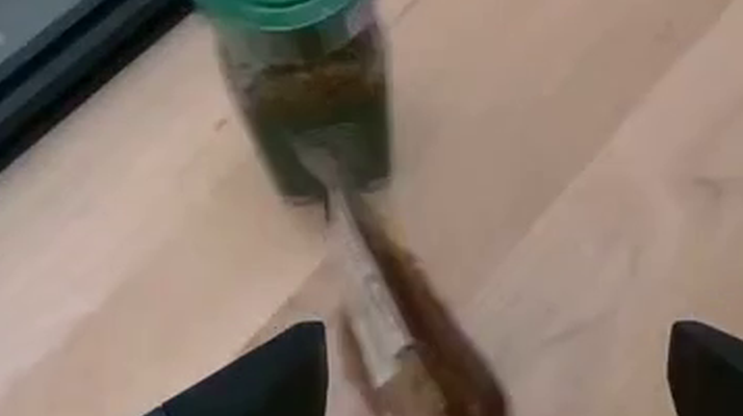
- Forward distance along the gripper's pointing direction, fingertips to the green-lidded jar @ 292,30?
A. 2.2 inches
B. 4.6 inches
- A. 2.2 inches
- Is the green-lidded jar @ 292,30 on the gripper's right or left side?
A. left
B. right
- A. left
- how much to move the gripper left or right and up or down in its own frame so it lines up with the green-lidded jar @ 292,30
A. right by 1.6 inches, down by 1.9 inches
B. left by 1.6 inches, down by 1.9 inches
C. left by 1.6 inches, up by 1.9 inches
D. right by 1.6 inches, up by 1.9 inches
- C. left by 1.6 inches, up by 1.9 inches
